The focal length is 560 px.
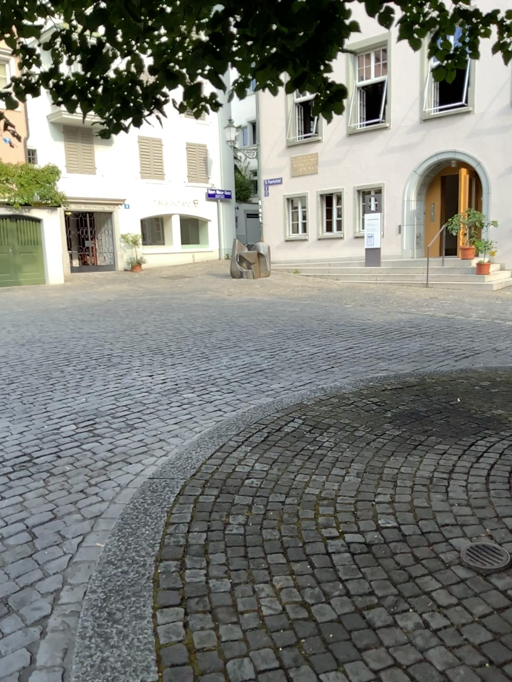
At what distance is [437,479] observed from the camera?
3.21 meters

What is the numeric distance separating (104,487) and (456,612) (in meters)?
2.12

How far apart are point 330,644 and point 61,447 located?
2.75 m

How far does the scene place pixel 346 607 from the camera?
2.15 metres

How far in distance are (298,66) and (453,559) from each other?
3095 millimetres

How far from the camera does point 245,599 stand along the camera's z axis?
220cm

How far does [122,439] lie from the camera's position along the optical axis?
13.8ft

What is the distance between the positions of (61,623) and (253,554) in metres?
0.82

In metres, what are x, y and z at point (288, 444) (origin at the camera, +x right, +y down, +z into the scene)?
(0.21, 0.72, 3.82)

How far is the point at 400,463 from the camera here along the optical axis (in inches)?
136

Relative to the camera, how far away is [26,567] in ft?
8.59

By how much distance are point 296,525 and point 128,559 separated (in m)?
0.82

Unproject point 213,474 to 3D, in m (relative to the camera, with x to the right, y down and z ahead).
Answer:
(-0.26, 0.80, 3.35)

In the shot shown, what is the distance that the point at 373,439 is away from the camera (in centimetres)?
389

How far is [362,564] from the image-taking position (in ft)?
7.97

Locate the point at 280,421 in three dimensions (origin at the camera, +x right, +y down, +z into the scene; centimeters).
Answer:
(18, 63, 432)

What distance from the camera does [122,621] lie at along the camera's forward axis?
207 cm
